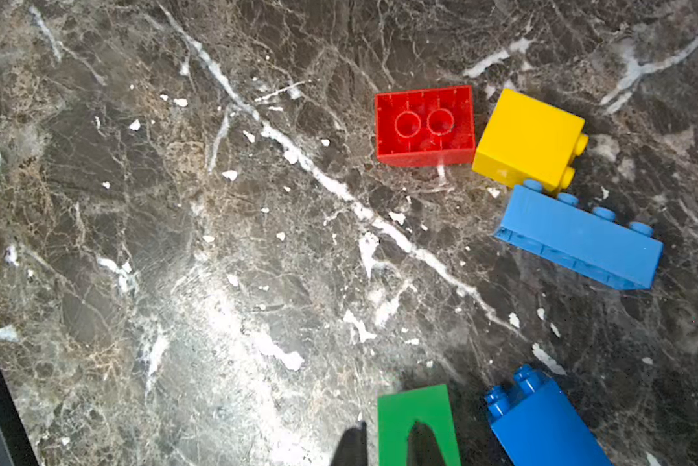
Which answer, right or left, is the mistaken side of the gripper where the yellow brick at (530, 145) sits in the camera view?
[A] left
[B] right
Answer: A
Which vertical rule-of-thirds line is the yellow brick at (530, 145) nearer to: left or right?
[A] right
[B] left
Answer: A
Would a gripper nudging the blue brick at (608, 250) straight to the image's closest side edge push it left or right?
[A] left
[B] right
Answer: B
